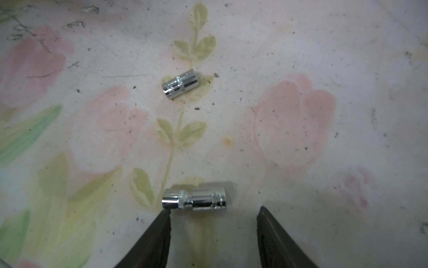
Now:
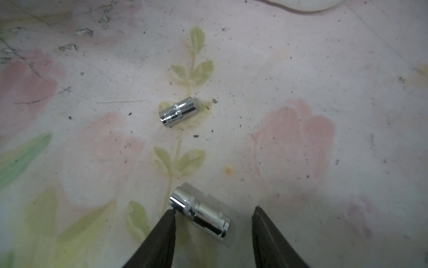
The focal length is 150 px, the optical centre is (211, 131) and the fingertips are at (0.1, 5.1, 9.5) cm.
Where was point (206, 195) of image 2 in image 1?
[205, 164]
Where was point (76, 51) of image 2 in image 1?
[83, 28]
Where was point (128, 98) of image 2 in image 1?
[133, 72]
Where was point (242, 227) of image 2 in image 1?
[240, 195]
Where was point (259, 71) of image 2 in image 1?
[261, 46]
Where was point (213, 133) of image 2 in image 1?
[214, 106]
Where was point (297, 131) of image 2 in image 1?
[297, 104]
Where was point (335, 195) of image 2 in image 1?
[332, 167]
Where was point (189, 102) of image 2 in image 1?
[190, 74]
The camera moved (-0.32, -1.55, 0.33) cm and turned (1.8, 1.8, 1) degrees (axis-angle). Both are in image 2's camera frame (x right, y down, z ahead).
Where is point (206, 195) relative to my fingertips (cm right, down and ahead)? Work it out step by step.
In image 1: (205, 164)
Lens distortion: small, but non-square pixels can throw off triangulation
Depth by eye ≈ 10.2 cm
Right of the camera ≈ -0.4 cm
Down from the camera ≈ 4.0 cm
Offset = (right, down, depth) - fingertips = (-0.4, 4.0, 10.2) - (0.1, 5.1, 9.5) = (-0.5, -1.1, 0.7) cm
Between the fingers? maybe
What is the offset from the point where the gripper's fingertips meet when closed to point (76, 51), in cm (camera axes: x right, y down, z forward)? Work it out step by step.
In image 1: (83, 28)
Lens distortion: small, but non-square pixels can throw off triangulation
Depth by eye ≈ 13.1 cm
Right of the camera ≈ -11.8 cm
Down from the camera ≈ -6.6 cm
Offset = (right, down, depth) - fingertips = (-11.8, -6.6, 13.1) - (0.1, 5.1, 9.5) = (-11.9, -11.7, 3.6) cm
Between the fingers? no
